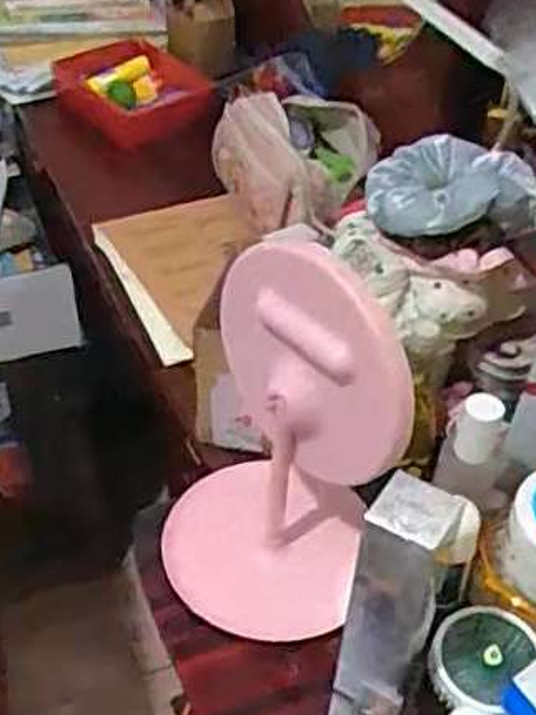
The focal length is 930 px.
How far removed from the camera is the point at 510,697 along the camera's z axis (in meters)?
0.599

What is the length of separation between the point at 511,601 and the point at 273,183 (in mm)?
527

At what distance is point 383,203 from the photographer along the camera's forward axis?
695 mm

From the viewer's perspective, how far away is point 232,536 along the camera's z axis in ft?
2.424

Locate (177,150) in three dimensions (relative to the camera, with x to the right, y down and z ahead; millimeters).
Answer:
(-133, -302, 1390)

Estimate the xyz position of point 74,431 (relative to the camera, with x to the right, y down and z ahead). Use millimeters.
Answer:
(-271, 104, 1294)

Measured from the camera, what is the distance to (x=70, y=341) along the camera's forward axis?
1194 mm

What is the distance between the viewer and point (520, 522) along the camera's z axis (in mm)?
656

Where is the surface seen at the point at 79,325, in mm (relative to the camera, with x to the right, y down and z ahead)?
(-238, -40, 1178)

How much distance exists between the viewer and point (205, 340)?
75.5 cm

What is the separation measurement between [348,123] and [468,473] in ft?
1.561

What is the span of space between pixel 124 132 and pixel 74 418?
0.410 metres

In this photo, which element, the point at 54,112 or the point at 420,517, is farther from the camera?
the point at 54,112

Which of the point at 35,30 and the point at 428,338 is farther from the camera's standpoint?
the point at 35,30

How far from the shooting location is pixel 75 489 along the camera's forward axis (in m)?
1.354

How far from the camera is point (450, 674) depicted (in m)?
0.633

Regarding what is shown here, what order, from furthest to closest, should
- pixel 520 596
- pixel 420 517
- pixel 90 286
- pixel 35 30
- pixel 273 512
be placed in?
pixel 35 30 → pixel 90 286 → pixel 273 512 → pixel 520 596 → pixel 420 517

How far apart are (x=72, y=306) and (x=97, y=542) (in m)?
0.420

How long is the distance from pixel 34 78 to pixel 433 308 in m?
0.782

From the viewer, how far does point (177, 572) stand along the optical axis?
0.716 m

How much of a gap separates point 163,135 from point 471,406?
32.93 inches

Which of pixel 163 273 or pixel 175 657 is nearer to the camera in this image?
pixel 175 657

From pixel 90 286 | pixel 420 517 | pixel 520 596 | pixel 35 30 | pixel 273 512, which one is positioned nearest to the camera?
pixel 420 517
